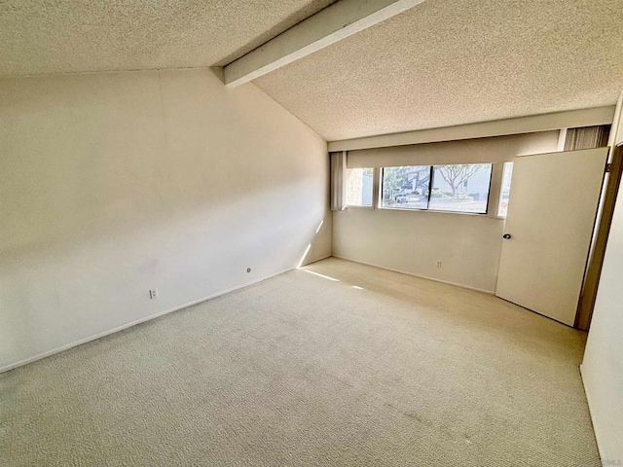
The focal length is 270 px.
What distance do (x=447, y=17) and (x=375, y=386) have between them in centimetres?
280

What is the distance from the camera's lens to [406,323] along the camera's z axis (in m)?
2.91

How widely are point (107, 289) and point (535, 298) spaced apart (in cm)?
471

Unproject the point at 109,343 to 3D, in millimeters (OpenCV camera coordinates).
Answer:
(-1979, 1083, 2621)

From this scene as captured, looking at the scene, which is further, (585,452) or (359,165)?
(359,165)

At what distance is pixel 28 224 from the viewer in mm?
2246

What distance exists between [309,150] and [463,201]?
101 inches

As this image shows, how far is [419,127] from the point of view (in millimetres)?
3777

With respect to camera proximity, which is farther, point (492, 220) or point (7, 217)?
point (492, 220)

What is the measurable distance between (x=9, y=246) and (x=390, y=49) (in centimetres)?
365

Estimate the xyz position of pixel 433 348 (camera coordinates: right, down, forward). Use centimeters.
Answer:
(113, 107, 247)

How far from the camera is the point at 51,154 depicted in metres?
2.30

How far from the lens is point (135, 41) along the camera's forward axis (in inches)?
81.4

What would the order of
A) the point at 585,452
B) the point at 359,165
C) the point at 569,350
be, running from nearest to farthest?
the point at 585,452 → the point at 569,350 → the point at 359,165

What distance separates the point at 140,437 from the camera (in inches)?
64.6

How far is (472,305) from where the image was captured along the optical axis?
132 inches

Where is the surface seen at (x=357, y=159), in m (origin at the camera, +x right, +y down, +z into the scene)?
(0.84, -1.36, 4.87)

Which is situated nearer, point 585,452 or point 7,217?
point 585,452

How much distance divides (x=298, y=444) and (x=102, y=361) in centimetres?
193

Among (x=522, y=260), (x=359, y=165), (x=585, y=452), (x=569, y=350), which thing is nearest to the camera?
(x=585, y=452)

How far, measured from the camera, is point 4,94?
6.79ft

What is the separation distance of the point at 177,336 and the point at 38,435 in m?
1.14

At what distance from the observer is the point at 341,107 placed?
3604 millimetres
